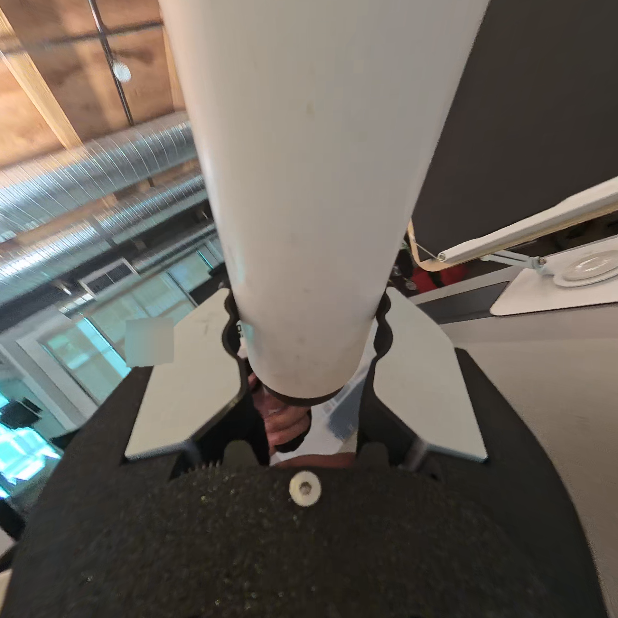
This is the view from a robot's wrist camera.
viewer distance to point (377, 214) (m) = 0.072
3D dist point (6, 289) to point (527, 92) (m) = 4.079
depth reading for point (578, 307) (m) = 0.319
point (6, 289) z distance from camera (m) = 2.645
distance point (0, 100) to point (578, 307) (m) = 3.599
point (377, 214) → point (524, 64) length (m) = 0.384
point (527, 92) depth from viewpoint (m) = 0.278
